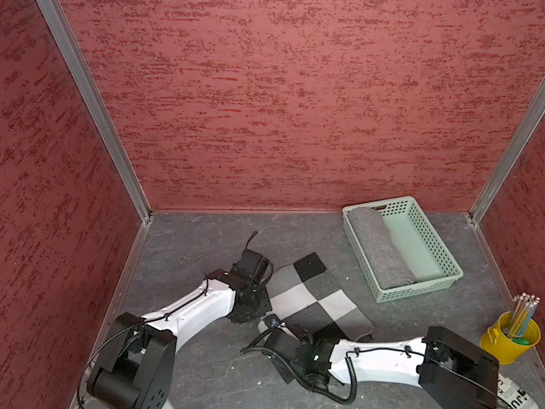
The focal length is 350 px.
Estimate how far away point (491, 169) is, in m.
1.130
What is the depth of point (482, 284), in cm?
105.6
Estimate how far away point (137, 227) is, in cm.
123.9
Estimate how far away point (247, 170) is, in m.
1.125
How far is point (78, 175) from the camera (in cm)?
89.4
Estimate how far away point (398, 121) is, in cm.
98.8
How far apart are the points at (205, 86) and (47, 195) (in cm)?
46.1
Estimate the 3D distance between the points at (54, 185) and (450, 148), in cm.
107.5
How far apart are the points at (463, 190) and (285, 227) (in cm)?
62.9
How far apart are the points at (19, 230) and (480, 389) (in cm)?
87.4
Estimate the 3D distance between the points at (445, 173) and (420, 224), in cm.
18.7
